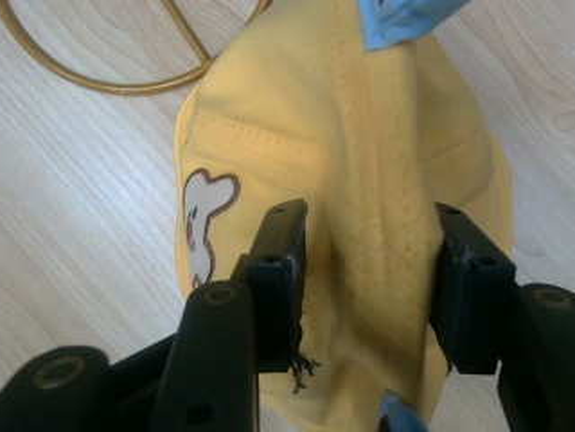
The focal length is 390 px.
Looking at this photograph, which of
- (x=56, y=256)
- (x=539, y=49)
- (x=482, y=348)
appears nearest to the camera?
(x=482, y=348)

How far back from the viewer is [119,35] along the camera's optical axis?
0.726 ft

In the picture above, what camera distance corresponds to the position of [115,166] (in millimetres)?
223

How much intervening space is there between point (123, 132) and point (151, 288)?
8.7 cm

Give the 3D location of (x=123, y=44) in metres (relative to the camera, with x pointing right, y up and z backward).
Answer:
(-0.089, 0.094, -0.221)

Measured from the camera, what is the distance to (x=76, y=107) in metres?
0.224

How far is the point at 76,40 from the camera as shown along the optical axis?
224 millimetres

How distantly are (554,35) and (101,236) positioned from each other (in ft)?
0.889

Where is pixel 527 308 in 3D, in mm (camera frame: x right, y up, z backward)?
(41, -16, -63)

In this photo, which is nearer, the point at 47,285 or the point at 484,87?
the point at 484,87

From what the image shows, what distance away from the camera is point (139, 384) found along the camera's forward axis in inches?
2.60

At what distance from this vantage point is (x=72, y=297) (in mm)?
226

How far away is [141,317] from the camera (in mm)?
223

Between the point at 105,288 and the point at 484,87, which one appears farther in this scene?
the point at 105,288

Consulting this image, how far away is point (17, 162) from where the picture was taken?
22.8 centimetres

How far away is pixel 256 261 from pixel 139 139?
0.561 feet

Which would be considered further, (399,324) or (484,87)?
(484,87)

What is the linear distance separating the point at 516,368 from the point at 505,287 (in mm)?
14

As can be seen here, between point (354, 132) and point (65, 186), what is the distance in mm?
198

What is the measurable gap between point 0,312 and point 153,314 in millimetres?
85

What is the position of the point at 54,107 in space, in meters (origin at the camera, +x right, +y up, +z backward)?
(-0.127, 0.060, -0.225)

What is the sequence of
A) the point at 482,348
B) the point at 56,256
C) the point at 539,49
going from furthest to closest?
1. the point at 56,256
2. the point at 539,49
3. the point at 482,348

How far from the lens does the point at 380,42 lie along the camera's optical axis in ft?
0.253
